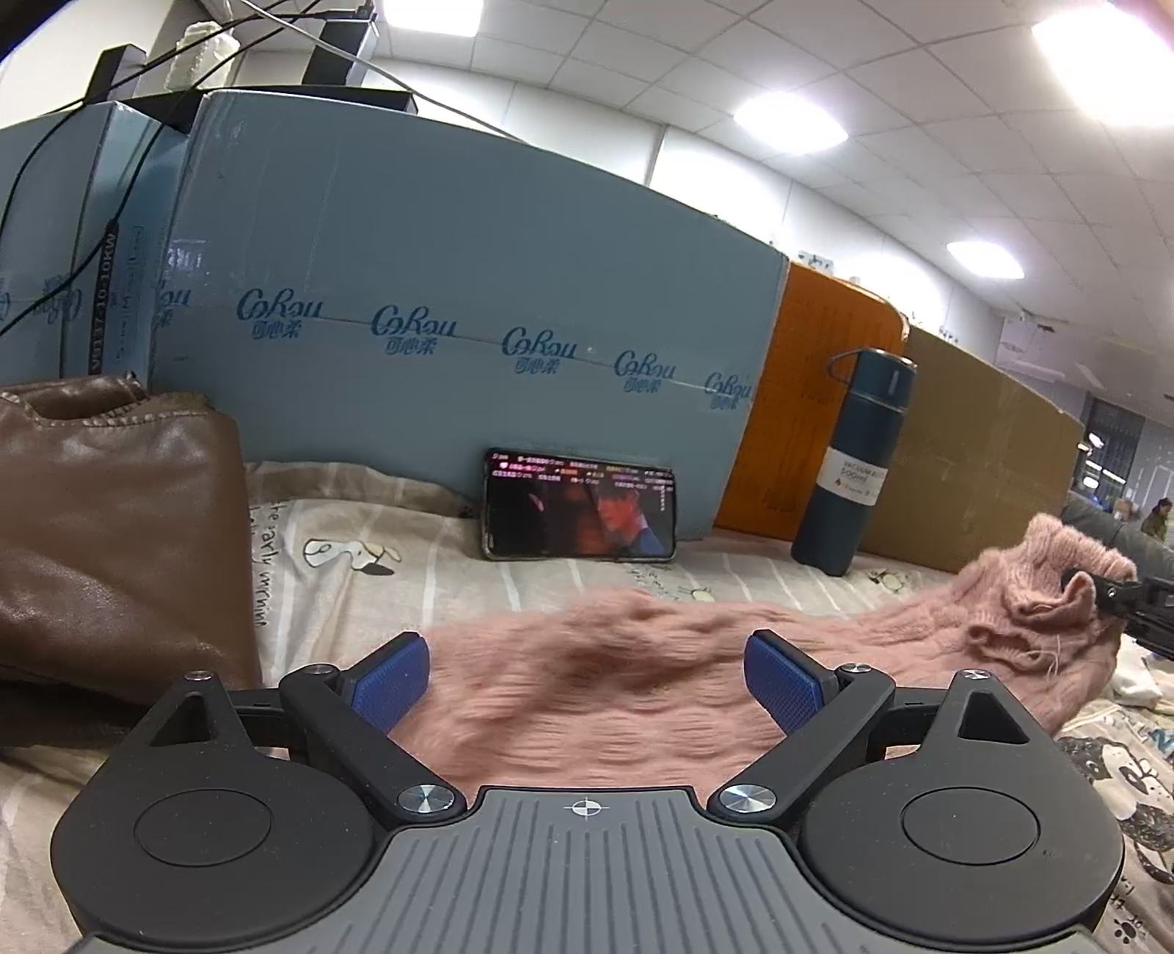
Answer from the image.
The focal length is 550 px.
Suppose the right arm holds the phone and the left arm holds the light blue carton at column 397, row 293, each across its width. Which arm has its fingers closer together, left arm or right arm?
Right arm
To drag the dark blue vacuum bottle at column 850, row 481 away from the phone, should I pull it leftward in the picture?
No
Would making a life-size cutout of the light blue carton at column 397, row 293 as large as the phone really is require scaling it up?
No
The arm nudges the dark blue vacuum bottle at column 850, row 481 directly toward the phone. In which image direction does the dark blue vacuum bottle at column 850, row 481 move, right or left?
Left
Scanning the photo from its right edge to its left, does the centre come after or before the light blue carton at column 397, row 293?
Before
